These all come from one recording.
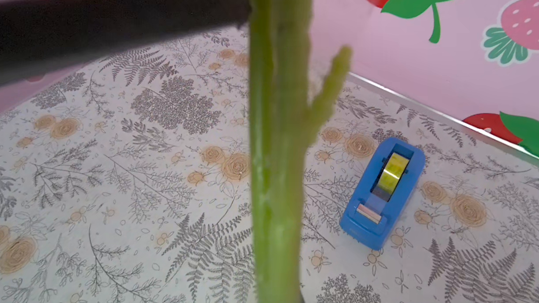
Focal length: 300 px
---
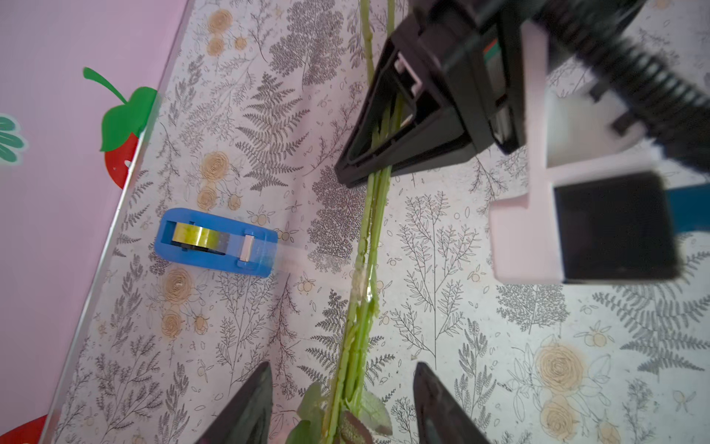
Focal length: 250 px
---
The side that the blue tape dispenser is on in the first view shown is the right.
